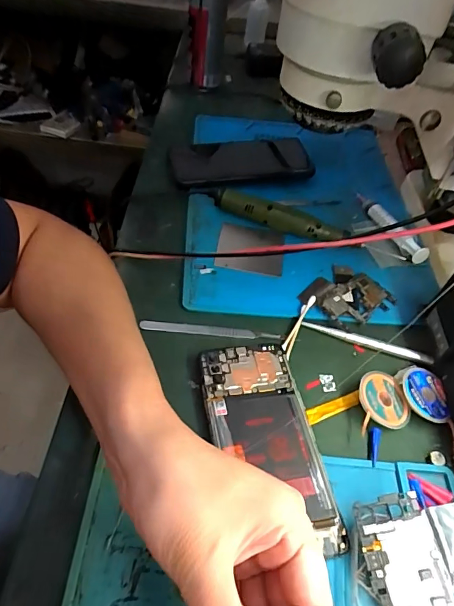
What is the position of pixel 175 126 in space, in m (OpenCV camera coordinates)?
(-0.077, -0.260, 0.650)

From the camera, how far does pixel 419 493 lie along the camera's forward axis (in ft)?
0.945

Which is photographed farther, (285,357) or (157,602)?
(285,357)

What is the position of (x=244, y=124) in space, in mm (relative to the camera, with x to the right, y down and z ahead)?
(23, -245, 612)

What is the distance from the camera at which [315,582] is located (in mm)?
179

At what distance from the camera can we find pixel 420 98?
1.198 ft

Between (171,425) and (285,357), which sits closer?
(171,425)

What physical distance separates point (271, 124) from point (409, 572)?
0.558 m

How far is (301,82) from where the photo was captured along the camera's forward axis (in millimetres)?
360

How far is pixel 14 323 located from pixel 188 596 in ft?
3.780

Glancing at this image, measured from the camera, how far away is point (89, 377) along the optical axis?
25.4 centimetres

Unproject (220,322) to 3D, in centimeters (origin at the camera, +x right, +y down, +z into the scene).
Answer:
(-0.6, 1.8, 37.3)

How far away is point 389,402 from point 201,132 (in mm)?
476

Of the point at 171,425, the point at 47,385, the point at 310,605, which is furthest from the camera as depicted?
the point at 47,385

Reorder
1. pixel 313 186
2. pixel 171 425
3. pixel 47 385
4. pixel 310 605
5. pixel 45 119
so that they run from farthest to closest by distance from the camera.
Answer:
1. pixel 47 385
2. pixel 45 119
3. pixel 313 186
4. pixel 171 425
5. pixel 310 605

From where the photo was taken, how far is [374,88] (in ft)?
1.146

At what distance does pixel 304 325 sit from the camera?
37.8cm

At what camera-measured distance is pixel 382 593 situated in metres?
0.235

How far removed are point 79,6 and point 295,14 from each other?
0.636 m

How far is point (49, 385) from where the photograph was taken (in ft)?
3.754

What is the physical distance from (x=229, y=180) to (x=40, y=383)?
0.899 m

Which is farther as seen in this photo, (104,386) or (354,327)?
(354,327)

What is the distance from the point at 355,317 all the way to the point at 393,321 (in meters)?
0.039
